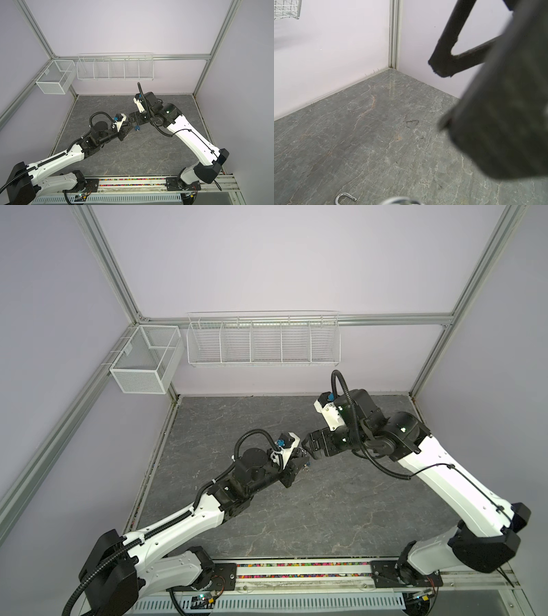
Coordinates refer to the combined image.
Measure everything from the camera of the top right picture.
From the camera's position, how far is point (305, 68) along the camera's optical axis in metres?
0.545

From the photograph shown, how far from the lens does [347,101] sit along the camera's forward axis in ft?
1.920

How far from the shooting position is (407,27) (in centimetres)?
76.6

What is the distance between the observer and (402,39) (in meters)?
0.799

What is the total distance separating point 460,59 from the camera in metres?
0.119

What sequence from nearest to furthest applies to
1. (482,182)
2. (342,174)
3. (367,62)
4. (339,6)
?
(342,174)
(482,182)
(339,6)
(367,62)

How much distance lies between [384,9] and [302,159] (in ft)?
1.990

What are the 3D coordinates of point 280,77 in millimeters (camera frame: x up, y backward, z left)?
(67, -490, 379)

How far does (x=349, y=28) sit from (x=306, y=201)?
52.9cm

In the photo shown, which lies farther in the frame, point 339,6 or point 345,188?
point 339,6

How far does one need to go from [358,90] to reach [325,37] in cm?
19.1

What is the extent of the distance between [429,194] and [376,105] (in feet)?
1.064

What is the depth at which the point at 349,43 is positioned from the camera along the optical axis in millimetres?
649

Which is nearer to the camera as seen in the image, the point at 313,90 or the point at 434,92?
the point at 313,90

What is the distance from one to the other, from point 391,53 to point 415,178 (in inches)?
23.77

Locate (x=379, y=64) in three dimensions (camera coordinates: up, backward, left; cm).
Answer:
(16.1, -81.9, 14.7)

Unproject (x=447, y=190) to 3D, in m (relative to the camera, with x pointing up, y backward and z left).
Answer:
(-0.180, -0.371, -0.079)

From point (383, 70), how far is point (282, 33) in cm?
42.3

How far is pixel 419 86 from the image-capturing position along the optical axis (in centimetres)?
71.7

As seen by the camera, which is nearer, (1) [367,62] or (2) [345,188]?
(2) [345,188]

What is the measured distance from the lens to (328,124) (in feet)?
1.603

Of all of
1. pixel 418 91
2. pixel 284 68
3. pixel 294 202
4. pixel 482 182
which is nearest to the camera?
pixel 294 202

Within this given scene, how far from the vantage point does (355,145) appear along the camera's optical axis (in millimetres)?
440
